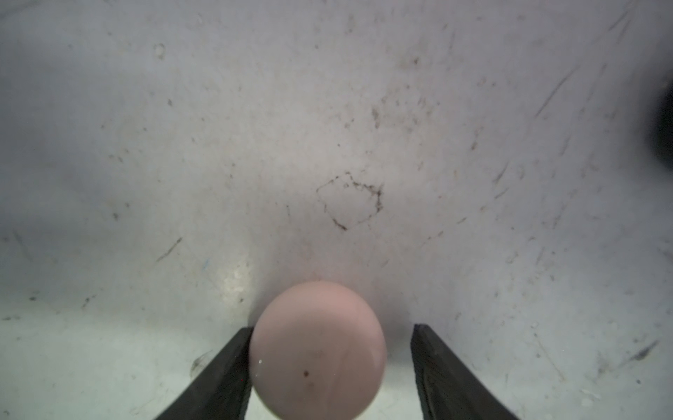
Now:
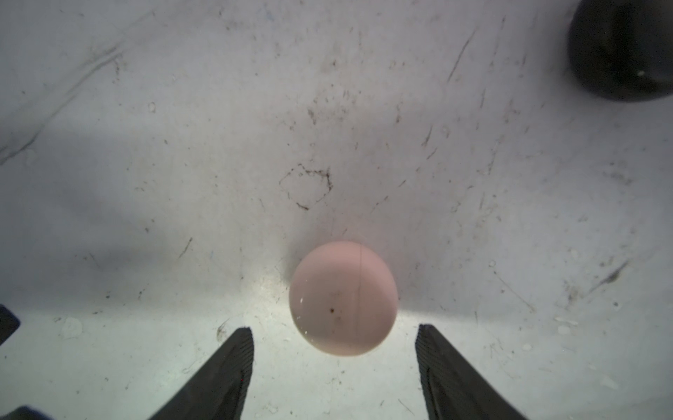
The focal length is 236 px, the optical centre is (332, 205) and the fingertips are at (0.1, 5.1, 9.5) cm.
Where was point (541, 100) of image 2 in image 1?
[619, 162]
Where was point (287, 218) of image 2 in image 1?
[318, 236]
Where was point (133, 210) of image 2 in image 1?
[100, 185]
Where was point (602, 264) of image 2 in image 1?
[636, 340]
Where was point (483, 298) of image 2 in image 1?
[517, 361]
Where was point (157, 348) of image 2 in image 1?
[98, 377]
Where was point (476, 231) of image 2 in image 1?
[527, 287]
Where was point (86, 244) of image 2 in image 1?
[14, 217]
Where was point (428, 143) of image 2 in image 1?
[499, 181]
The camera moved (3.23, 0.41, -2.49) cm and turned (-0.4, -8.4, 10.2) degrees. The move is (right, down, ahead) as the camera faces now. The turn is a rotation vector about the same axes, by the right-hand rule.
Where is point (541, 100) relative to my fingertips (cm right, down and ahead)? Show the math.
Same point in image 1: (619, 162)
Lens distortion: small
Corrected for the turn = (619, 162) rotated by (0.4, 8.4, -10.2) degrees = (708, 85)
Parallax in x = 708 - 541 = 167 px
Pixels from centre = 708 - 332 = 376 px
Depth = (focal length × move right - pixels from centre × move ahead) / parallax = (236 × 3.23 - 376 × (-2.49)) / 167 = (762.28 - (-936.24)) / 167 = 1698.52 / 167 = 10.2 cm
Right of the camera ≈ 9.1 cm
Down from the camera ≈ -4.2 cm
From the fingertips = (right, down, depth) - fingertips = (9.1, -4.2, 10.2) - (0.1, 5.1, 9.5) = (9.0, -9.3, 0.7) cm
Between the fingers? no
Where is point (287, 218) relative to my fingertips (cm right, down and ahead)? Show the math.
Same point in image 1: (318, 236)
Lens distortion: small
Corrected for the turn = (318, 236) rotated by (0.4, 8.4, -10.2) degrees = (358, 233)
Parallax in x = 358 - 287 = 71 px
Pixels from centre = 358 - 332 = 26 px
Depth = (focal length × move right - pixels from centre × move ahead) / parallax = (236 × 3.23 - 26 × (-2.49)) / 71 = (762.28 - (-64.74)) / 71 = 827.02 / 71 = 11.6 cm
Right of the camera = (x - centre x) × depth / focal length = (287 - 332) × 11.6 / 236 = -2.2 cm
Down from the camera = (y - centre y) × depth / focal length = (218 - 205) × 11.6 / 236 = 0.6 cm
From the fingertips = (right, down, depth) - fingertips = (-2.2, 0.6, 11.6) - (0.1, 5.1, 9.5) = (-2.3, -4.5, 2.1) cm
Between the fingers? no
